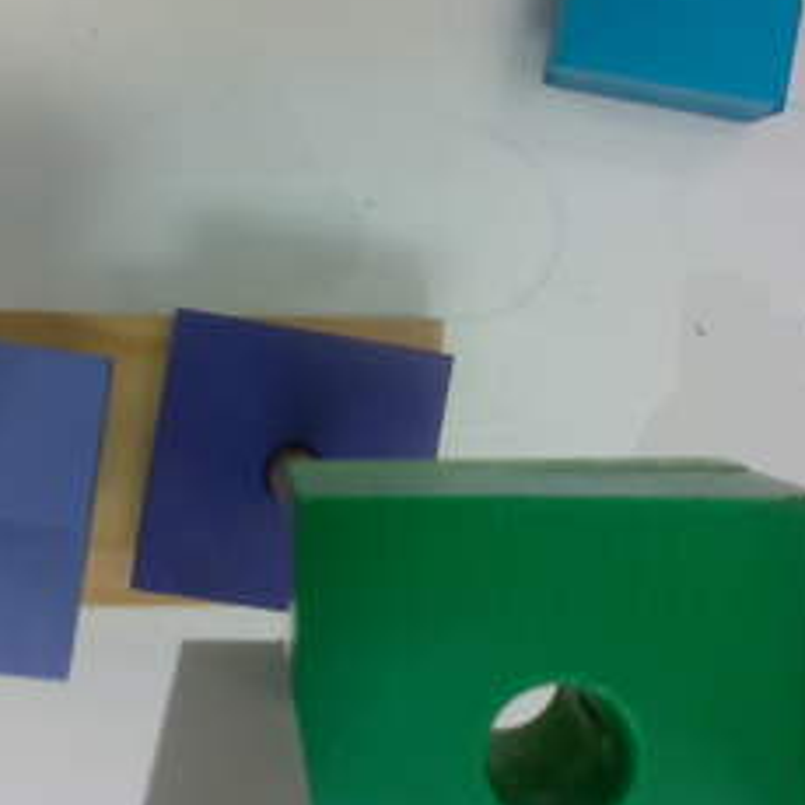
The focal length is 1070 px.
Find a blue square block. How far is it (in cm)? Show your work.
Position in the image: (680, 40)
Opposite edges: (562, 16), (791, 49)
Size in the image = sqrt((791 - 562)^2 + (49 - 16)^2) = 231 px
Real size: about 6.8 cm
Distance from the camera = focal length * real size / size in the image = 1070 * 6.8 / 231 = 31.5 cm
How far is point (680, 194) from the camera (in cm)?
33.7
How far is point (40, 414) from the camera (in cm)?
23.7
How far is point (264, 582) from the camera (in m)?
0.30
